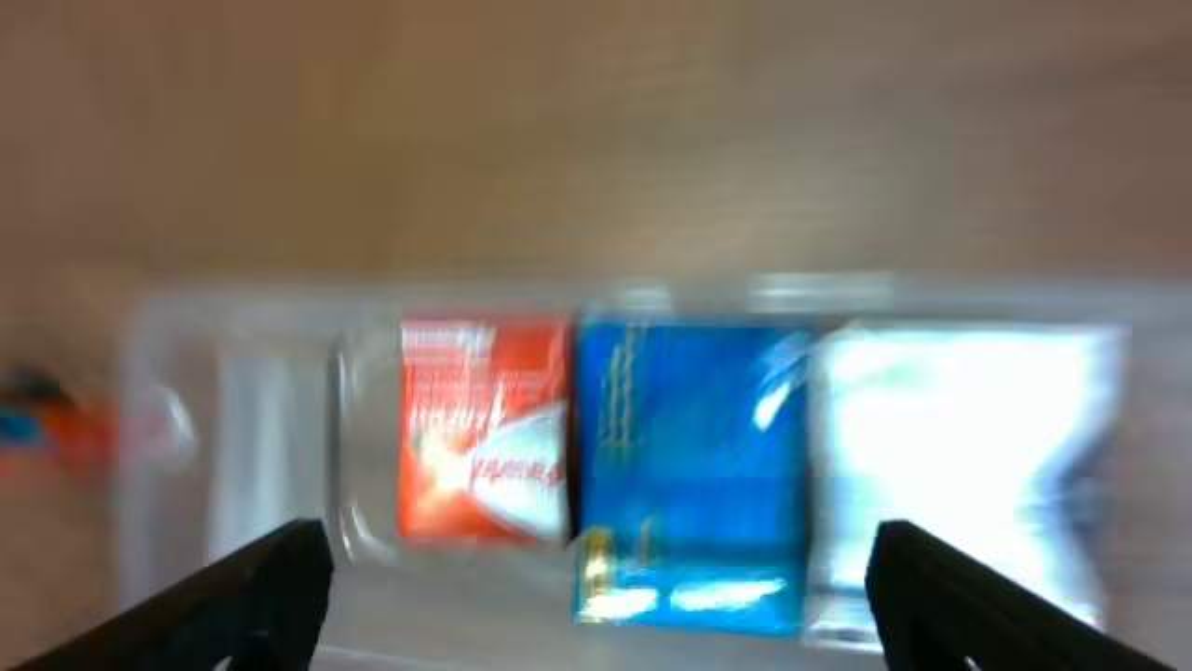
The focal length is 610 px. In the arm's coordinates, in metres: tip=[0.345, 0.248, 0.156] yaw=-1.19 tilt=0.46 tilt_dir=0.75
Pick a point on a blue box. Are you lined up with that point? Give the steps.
Blue box: at (693, 390)
Going straight down, the gripper lands at: (656, 427)
Error right in the image ≈ 0.014 m
Error up in the image ≈ 0.015 m
Image right, in the arm's axes = (cos(yaw), sin(yaw)) = (cos(-1.19), sin(-1.19)) = (0.372, -0.928)
Image up, in the arm's axes = (-sin(yaw), cos(yaw)) = (0.928, 0.372)
Move = error right * image right + error up * image up = 0.014 * (0.372, -0.928) + 0.015 * (0.928, 0.372) = (0.019, -0.007) m
New position = tip + move = (0.345, 0.248) + (0.019, -0.007) = (0.364, 0.241) m
Length of the move = sqrt(0.019^2 + (-0.007)^2) = 0.02025 m
Lined up (within 0.02 m)? 0.02025 >= 0.02, so no
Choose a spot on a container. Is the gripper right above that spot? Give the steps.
Container: at (263, 371)
Going straight down, the gripper lands at: (656, 427)
Error right in the image ≈ -0.202 m
Error up in the image ≈ 0.014 m
Image right, in the arm's axes = (cos(yaw), sin(yaw)) = (cos(-1.19), sin(-1.19)) = (0.372, -0.928)
Image up, in the arm's axes = (-sin(yaw), cos(yaw)) = (0.928, 0.372)
Move = error right * image right + error up * image up = -0.202 * (0.372, -0.928) + 0.014 * (0.928, 0.372) = (-0.062, 0.193) m
New position = tip + move = (0.345, 0.248) + (-0.062, 0.193) = (0.283, 0.441) m
Length of the move = sqrt((-0.062)^2 + 0.193^2) = 0.203 m
Lined up (within 0.02 m)? 0.203 >= 0.02, so no
